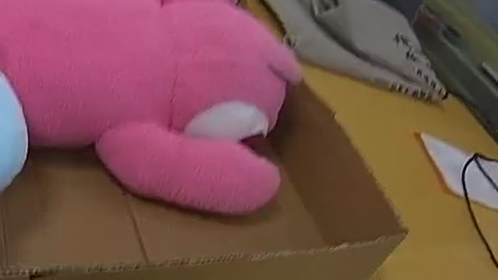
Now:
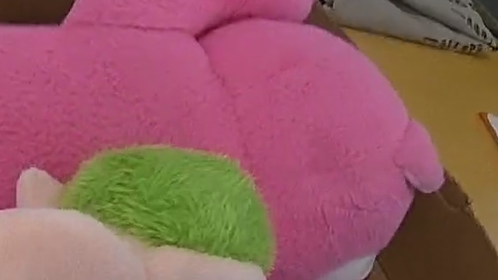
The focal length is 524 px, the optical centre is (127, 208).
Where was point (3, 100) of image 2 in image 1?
[61, 1]
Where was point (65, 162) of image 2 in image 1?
[83, 25]
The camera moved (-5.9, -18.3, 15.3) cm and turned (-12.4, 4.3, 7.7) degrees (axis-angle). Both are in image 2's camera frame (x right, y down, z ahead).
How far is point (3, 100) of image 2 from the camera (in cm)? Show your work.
In image 1: (61, 1)
Lens distortion: too large to triangulate
Depth by eye ≈ 16.9 cm
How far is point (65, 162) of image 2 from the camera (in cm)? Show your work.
In image 1: (83, 25)
Lens distortion: too large to triangulate
Depth by eye ≈ 16.8 cm
